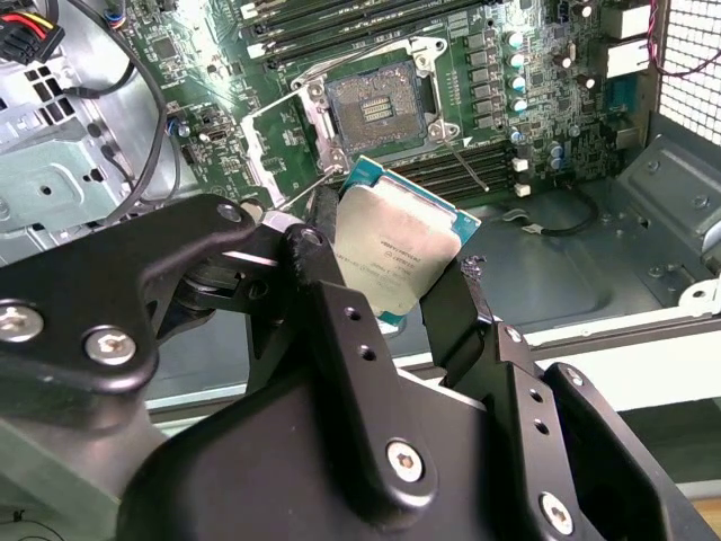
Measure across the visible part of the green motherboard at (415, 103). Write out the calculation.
Real size ≈ 30.4 cm
Endpoints: (168, 103), (624, 103)
Size in pixels = 624 - 168 = 456 px
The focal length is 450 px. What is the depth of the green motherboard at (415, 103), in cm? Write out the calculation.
Distance = focal length * real size / size in pixels = 450 * 30.4 / 456 = 30.0 cm
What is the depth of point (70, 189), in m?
0.249
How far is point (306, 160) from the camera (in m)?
0.323
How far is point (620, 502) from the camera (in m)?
0.088
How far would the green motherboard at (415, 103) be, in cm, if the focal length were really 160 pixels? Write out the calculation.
Distance = focal length * real size / size in pixels = 160 * 30.4 / 456 = 10.7 cm
